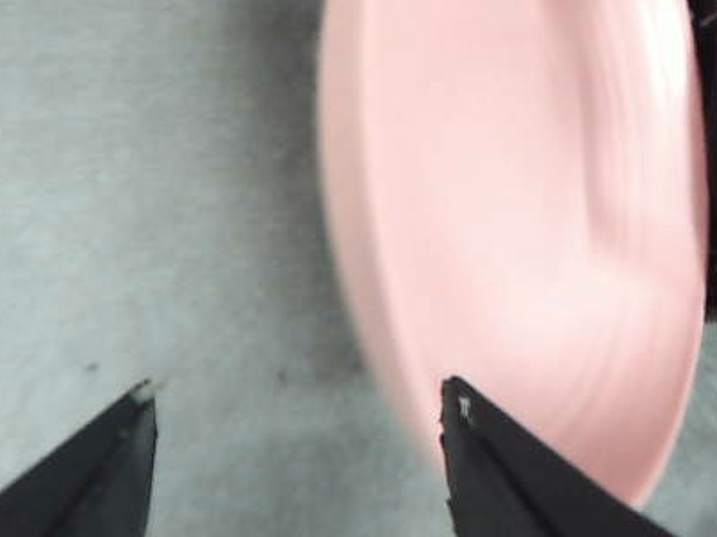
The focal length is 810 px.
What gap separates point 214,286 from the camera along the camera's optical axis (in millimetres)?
307

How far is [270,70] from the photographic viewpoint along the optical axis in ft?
0.99

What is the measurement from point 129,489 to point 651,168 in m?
0.23

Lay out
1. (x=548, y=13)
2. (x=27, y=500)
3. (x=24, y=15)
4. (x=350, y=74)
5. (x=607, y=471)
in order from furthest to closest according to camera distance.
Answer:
1. (x=24, y=15)
2. (x=548, y=13)
3. (x=607, y=471)
4. (x=350, y=74)
5. (x=27, y=500)

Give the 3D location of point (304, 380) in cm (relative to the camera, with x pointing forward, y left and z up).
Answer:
(30.9, 2.1, -4.2)

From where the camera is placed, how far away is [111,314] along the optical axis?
30.7 cm

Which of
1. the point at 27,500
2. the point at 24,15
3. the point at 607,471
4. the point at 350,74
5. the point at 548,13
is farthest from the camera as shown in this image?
the point at 24,15

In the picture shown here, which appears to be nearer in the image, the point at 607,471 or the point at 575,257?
the point at 607,471

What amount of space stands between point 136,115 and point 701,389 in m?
0.23

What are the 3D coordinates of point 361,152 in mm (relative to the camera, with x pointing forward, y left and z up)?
(145, -1, 21)

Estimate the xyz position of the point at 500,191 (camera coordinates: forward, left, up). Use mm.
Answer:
(257, -44, 24)

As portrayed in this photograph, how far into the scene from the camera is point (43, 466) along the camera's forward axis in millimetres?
96

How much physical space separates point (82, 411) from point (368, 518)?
115mm

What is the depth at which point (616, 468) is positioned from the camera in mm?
240

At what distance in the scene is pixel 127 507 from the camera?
0.11 m

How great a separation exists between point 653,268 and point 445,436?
183 mm

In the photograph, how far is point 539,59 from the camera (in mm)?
267

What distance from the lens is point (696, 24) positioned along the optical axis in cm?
28.1

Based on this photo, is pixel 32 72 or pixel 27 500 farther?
pixel 32 72

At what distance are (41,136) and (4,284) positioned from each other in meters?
0.06

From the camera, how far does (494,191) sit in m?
0.25

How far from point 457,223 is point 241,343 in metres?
0.11

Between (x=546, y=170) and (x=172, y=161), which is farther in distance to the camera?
(x=172, y=161)
